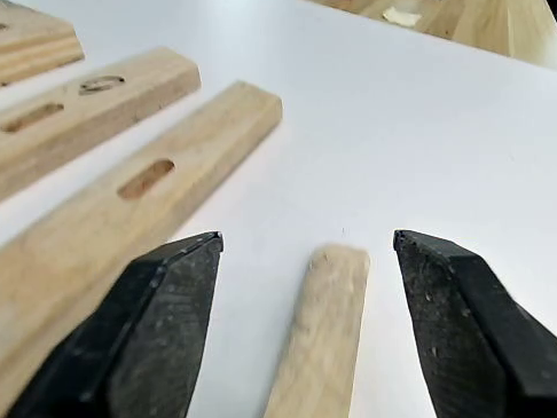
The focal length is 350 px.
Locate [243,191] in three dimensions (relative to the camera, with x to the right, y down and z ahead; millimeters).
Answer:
(-19, -9, 196)

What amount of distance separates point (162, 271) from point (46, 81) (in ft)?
0.832

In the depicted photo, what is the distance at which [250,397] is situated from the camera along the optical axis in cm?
11.4

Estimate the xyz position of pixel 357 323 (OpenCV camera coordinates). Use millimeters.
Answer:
(30, 44, 128)

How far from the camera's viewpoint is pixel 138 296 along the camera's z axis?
2.50 inches

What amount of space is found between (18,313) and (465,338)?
12.9 cm

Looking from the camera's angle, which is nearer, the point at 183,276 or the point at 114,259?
the point at 183,276

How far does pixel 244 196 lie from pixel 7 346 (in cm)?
11.6

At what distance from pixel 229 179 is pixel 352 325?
112 millimetres

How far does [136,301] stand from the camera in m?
0.062

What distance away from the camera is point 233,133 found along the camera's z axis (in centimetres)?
19.9

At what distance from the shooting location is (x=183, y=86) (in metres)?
0.249

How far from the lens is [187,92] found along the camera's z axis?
0.257m

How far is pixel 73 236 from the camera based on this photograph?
13.9 centimetres

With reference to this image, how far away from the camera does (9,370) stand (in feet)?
0.349

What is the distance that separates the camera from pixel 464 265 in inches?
2.64

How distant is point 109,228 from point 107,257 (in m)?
0.014

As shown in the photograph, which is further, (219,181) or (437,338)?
(219,181)

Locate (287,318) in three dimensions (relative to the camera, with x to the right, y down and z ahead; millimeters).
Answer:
(3, 44, 136)

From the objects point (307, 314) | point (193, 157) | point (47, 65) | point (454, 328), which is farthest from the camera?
point (47, 65)

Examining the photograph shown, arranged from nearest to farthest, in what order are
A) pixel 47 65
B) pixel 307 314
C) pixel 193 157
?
1. pixel 307 314
2. pixel 193 157
3. pixel 47 65

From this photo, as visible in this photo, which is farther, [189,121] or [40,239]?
[189,121]
